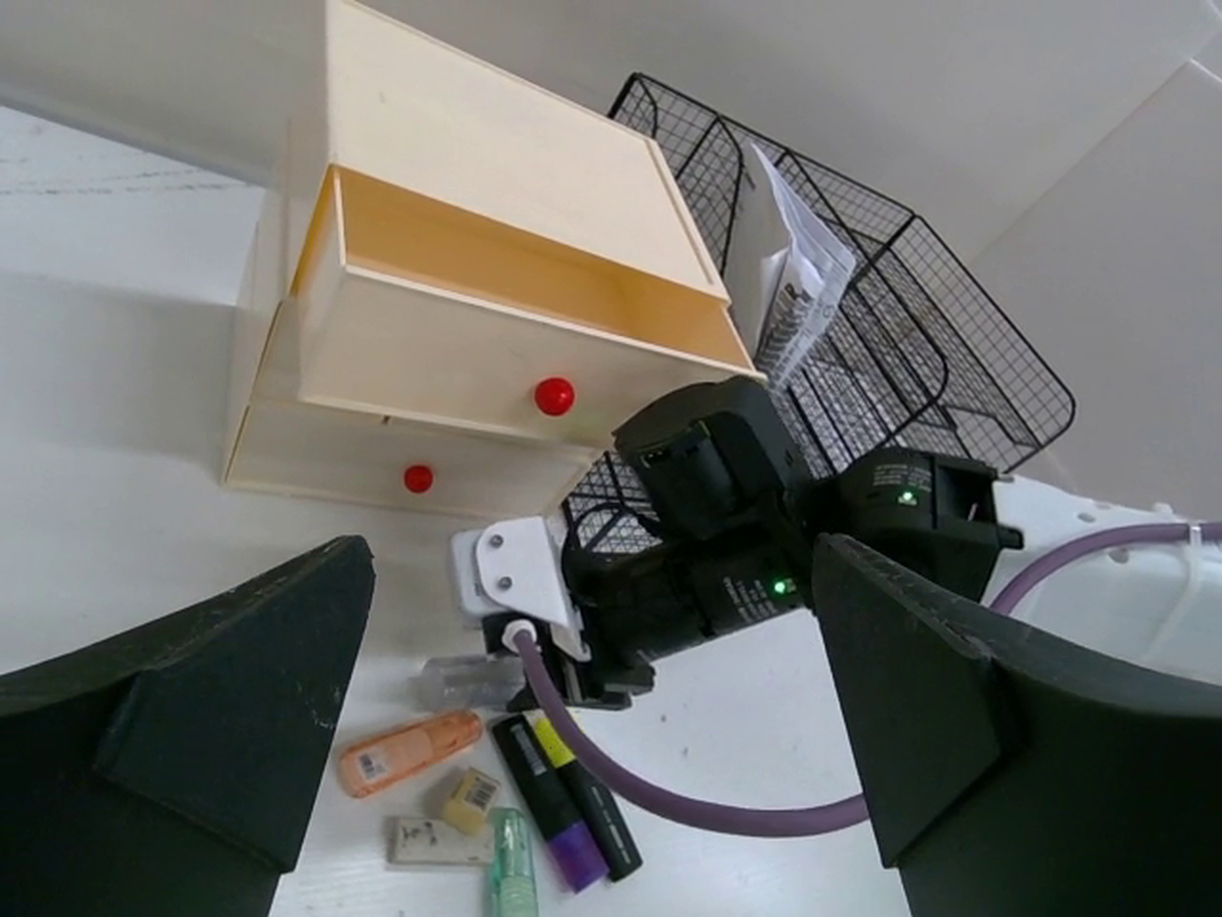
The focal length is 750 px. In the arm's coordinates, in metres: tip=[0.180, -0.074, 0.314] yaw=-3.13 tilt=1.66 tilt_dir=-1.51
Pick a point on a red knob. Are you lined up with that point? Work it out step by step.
Red knob: pixel (554, 392)
Spot straight below the gripper: below the picture
Offset right in the picture ≈ 0.035 m
Offset up in the picture ≈ 0.182 m
Picture right, in the arm's axes = (cos(yaw), sin(yaw)) = (cos(-3.13), sin(-3.13)) = (-1.000, -0.012)
Picture up, in the arm's axes = (-sin(yaw), cos(yaw)) = (0.012, -1.000)
Move = offset right × picture right + offset up × picture up = 0.035 × (-1.000, -0.012) + 0.182 × (0.012, -1.000) = (-0.033, -0.182) m
Goal = tip + move = (0.180, -0.074) + (-0.033, -0.182) = (0.147, -0.256) m
Length of the move = √((-0.033)² + (-0.182)²) = 0.185 m
Lined up (within 0.02 m)? 0.185 ≥ 0.02, so no
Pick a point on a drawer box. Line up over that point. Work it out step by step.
Drawer box: pixel (298, 449)
Spot straight below the gripper: below the picture
Offset right in the picture ≈ -0.062 m
Offset up in the picture ≈ 0.232 m
Picture right, in the arm's axes = (cos(yaw), sin(yaw)) = (cos(-3.13), sin(-3.13)) = (-1.000, -0.012)
Picture up, in the arm's axes = (-sin(yaw), cos(yaw)) = (0.012, -1.000)
Move = offset right × picture right + offset up × picture up = -0.062 × (-1.000, -0.012) + 0.232 × (0.012, -1.000) = (0.065, -0.231) m
Goal = tip + move = (0.180, -0.074) + (0.065, -0.231) = (0.245, -0.305) m
Length of the move = √(0.065² + (-0.231)²) = 0.240 m
Lined up already (within 0.02 m)? 0.240 ≥ 0.02, so no
